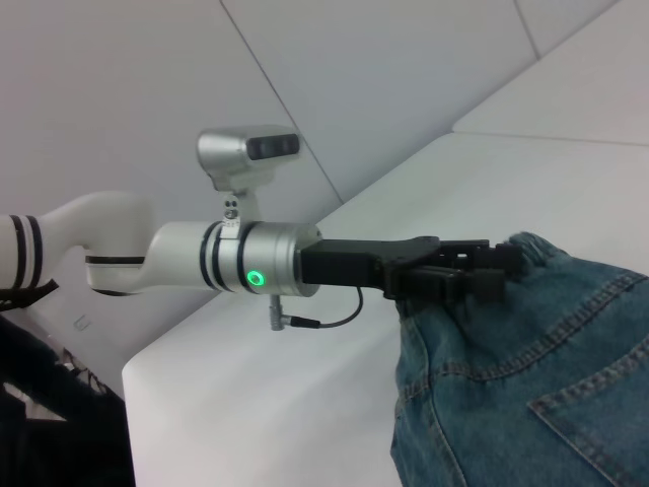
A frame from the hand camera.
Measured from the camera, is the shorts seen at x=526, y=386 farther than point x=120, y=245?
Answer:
No
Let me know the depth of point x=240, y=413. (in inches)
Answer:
The depth is 23.2 in.
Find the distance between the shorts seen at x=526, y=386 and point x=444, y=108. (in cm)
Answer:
They're about 63.6 cm apart.
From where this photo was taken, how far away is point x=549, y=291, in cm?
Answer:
I'd estimate 44.0 cm.
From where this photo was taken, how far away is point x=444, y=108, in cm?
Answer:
The camera is 95.8 cm from point x=444, y=108.
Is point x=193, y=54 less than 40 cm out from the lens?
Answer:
No
